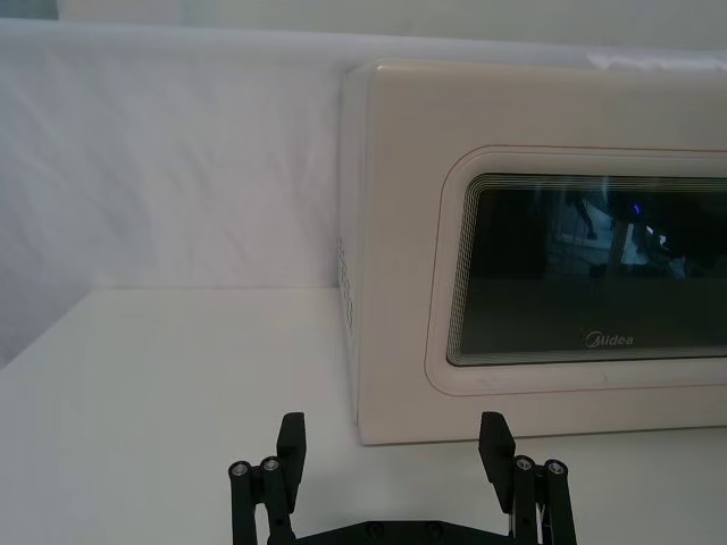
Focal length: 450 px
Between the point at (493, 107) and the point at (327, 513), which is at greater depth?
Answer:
the point at (327, 513)
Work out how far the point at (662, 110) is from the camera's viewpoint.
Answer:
around 229 mm
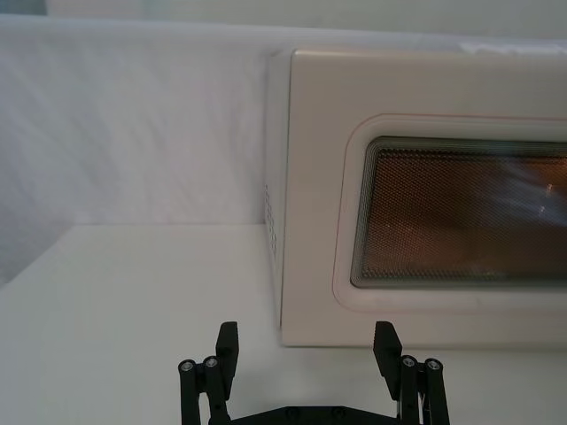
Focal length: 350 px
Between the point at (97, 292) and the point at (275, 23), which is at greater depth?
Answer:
the point at (275, 23)
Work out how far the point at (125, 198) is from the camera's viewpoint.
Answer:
around 540 mm
